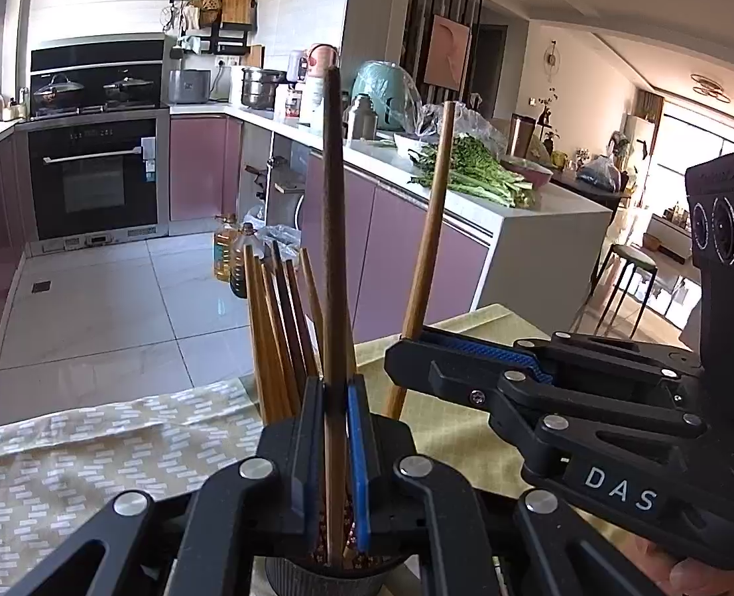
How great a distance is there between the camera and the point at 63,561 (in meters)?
0.044

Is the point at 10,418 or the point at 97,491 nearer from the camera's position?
the point at 97,491

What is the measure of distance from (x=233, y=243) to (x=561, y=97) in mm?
4660

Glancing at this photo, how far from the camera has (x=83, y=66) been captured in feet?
5.443

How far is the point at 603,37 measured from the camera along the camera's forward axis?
12.307ft

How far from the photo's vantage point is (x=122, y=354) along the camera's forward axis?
134.1 cm

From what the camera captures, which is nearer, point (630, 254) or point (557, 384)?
point (557, 384)

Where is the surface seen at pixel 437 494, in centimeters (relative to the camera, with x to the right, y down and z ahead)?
(1.4, 3.8, 7.2)

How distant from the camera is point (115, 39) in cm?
173.4

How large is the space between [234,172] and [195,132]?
32.6 centimetres

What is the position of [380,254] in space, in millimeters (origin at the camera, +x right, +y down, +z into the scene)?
(37, -119, 1109)

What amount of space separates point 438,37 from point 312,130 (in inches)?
103.62

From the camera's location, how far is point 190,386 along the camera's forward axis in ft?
4.250

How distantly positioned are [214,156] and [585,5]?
3815 millimetres

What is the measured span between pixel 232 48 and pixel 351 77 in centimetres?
122.1

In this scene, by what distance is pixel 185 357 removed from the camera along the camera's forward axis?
4.639ft

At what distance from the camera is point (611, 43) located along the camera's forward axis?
3.872 meters

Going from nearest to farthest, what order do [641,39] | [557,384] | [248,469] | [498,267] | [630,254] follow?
[248,469] < [557,384] < [498,267] < [630,254] < [641,39]

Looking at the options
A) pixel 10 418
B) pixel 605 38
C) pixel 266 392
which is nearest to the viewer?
pixel 266 392

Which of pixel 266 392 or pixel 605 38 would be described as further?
pixel 605 38

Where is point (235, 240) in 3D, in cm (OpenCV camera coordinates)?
(-59.2, -25.9, 176.1)

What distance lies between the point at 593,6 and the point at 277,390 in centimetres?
453.4

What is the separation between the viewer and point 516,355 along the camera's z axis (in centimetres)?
14.6
